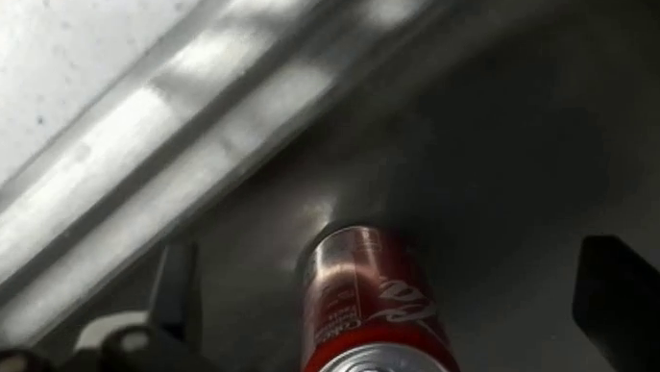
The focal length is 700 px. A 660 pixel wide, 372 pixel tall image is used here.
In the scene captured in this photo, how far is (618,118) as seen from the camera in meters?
0.318

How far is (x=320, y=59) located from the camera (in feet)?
0.606

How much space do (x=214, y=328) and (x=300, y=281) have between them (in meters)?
0.050

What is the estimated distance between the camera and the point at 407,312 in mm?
254

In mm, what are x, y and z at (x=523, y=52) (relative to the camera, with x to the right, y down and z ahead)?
(81, -56, 307)

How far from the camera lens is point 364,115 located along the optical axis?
0.314 m

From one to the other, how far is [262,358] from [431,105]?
0.150 m

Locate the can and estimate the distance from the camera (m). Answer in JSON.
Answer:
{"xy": [371, 301], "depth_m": 0.258}

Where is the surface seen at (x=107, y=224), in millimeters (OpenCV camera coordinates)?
(-64, 11, 197)

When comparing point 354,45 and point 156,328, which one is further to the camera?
point 354,45

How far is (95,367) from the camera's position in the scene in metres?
0.110

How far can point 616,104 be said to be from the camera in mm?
316

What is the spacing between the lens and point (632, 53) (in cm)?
30.8

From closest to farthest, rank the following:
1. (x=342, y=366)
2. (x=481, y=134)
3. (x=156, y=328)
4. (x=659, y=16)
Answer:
1. (x=156, y=328)
2. (x=342, y=366)
3. (x=659, y=16)
4. (x=481, y=134)

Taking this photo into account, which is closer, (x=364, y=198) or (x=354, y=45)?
(x=354, y=45)

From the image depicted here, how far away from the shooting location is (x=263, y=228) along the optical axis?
330 mm

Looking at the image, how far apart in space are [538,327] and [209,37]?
0.242 m

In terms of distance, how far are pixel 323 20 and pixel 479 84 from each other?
0.148 metres
